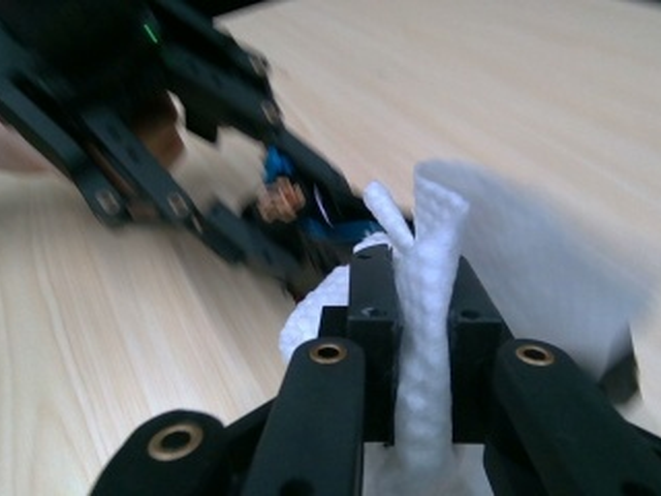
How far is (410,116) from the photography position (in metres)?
0.30

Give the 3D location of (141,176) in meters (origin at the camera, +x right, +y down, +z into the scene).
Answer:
(-0.065, -0.025, 0.160)

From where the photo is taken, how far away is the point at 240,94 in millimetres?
180

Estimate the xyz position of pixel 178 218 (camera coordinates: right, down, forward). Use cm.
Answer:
(-5.3, -1.0, 16.0)

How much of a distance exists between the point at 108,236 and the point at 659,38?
1.402 ft

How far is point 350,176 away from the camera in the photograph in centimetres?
26.7

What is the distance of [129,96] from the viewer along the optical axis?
6.98 inches

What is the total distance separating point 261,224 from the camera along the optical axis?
175mm

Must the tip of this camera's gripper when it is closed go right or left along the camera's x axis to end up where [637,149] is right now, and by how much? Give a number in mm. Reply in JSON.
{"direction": "right", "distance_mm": 163}

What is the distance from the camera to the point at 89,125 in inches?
6.31

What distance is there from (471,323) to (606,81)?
1.038 ft

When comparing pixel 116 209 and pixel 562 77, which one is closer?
pixel 116 209

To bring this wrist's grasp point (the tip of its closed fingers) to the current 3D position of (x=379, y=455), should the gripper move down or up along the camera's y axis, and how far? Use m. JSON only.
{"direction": "down", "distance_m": 0.028}

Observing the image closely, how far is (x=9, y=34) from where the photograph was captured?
0.15 m

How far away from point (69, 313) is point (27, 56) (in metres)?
0.12

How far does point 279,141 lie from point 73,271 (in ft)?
0.46

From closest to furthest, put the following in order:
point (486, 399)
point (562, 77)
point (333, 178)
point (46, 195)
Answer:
point (486, 399) < point (333, 178) < point (46, 195) < point (562, 77)

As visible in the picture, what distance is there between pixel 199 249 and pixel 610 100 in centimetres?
27.9

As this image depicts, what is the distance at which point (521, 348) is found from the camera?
6.9 centimetres

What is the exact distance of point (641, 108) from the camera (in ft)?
0.91

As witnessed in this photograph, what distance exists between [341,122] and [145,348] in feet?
0.62

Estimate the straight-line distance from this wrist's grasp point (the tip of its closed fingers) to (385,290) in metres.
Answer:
0.03

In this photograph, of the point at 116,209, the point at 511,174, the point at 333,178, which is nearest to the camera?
the point at 116,209

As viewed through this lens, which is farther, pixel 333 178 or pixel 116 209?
pixel 333 178

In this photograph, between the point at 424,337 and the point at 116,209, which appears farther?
the point at 116,209

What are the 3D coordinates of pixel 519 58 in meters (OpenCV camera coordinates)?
(0.149, -0.148, 0.342)

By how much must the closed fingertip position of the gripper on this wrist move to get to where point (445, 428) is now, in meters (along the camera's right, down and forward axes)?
(0.004, 0.023, -0.035)
